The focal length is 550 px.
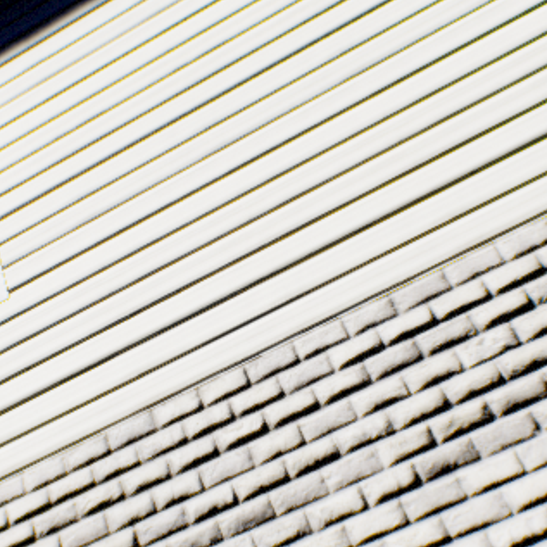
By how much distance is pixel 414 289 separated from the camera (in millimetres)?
2598

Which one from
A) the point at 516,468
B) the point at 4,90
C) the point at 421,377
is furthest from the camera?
the point at 4,90

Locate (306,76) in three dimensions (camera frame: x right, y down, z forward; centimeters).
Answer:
(17, -108, 318)

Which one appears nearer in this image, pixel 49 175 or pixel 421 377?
pixel 421 377

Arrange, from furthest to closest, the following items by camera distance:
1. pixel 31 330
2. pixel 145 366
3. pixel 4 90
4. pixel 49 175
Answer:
pixel 4 90
pixel 49 175
pixel 31 330
pixel 145 366

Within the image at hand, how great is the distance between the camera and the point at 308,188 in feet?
9.57

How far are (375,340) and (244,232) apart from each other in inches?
35.0

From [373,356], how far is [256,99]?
162 cm

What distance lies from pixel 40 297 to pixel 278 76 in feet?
6.02

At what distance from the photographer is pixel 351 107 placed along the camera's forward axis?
3.04 m

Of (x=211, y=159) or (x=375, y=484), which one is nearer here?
(x=375, y=484)

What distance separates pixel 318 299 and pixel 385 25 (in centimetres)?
161

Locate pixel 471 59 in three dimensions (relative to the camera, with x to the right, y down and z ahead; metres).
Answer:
(1.00, -1.07, 2.98)

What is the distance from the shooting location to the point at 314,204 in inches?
113

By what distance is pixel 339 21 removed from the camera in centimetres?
327

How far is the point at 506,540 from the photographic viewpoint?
2139 mm

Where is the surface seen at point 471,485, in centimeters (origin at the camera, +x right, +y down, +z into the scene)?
(80, 87, 224)

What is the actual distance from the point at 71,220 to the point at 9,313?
643 millimetres

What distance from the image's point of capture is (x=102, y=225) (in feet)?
10.3

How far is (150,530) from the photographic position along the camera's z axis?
2.43m

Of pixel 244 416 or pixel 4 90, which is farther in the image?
pixel 4 90

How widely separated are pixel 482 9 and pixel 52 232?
8.63 feet

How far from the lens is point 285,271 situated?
109 inches
